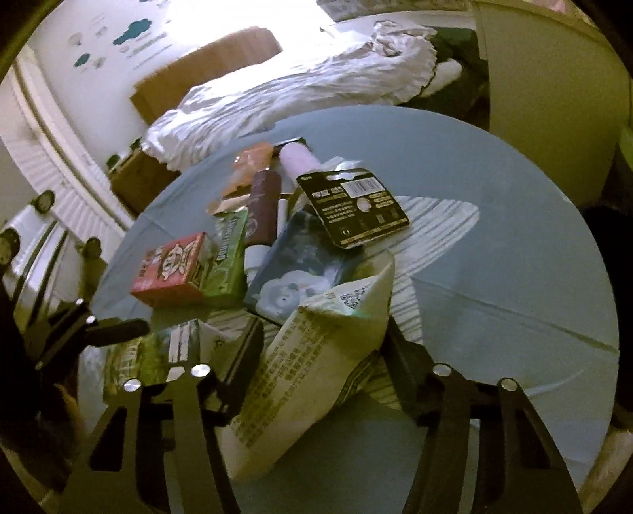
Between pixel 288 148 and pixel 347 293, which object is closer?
pixel 347 293

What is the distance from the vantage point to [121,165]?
1385 mm

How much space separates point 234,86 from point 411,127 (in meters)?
1.862

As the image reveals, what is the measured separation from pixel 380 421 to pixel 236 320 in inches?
4.55

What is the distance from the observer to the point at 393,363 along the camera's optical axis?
9.4cm

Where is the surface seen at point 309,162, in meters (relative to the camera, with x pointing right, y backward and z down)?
(-0.009, -0.214, -0.095)

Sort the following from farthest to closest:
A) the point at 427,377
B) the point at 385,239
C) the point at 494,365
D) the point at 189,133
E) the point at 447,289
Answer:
the point at 189,133, the point at 385,239, the point at 447,289, the point at 494,365, the point at 427,377

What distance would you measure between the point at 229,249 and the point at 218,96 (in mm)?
1852

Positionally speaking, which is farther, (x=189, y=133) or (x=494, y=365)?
(x=189, y=133)

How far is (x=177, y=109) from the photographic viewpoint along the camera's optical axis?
151.4 cm

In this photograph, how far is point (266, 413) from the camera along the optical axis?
89 millimetres

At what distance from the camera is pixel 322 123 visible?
29.7cm

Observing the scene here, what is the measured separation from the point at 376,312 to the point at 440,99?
0.998m

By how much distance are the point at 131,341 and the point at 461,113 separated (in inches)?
52.08

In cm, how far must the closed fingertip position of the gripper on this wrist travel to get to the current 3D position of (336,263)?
4.3

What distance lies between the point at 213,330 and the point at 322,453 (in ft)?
0.305

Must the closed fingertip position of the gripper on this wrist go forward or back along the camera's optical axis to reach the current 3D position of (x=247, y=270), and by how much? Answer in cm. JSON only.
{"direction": "forward", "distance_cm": 3.4}

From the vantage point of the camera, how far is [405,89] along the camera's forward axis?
1.974 ft

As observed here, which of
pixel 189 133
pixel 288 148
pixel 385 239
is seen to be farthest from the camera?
pixel 189 133

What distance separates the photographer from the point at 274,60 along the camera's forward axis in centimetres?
161.3

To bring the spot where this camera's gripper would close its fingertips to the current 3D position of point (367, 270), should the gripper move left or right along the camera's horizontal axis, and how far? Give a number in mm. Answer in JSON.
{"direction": "right", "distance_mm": 29}

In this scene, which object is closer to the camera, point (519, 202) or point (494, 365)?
point (494, 365)

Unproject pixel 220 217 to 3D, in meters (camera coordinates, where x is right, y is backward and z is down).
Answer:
(-0.103, -0.239, -0.049)

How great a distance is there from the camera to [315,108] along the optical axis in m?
0.508

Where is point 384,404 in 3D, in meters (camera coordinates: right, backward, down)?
(0.033, -0.107, 0.071)

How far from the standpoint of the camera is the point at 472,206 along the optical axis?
0.508 ft

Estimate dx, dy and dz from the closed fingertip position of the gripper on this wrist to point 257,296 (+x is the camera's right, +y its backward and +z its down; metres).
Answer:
(-0.036, -0.005, -0.018)
